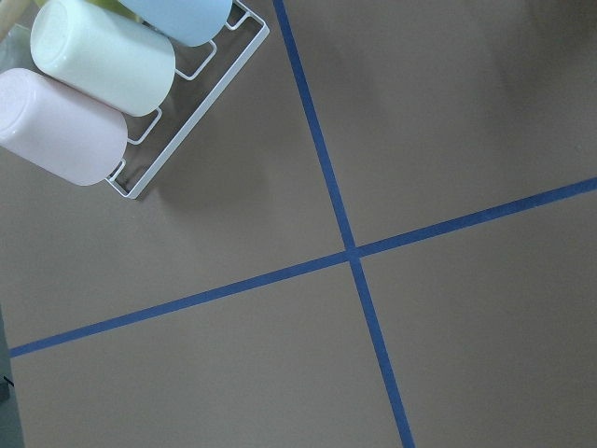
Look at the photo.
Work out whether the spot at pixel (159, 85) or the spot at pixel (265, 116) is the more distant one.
The spot at pixel (265, 116)
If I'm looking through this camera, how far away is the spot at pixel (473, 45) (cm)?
38.7 cm
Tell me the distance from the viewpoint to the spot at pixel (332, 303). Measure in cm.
39.6 cm
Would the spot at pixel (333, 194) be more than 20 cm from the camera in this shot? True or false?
True
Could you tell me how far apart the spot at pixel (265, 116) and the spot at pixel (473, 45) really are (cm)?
20.0 cm
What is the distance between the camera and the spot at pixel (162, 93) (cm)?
35.7 cm
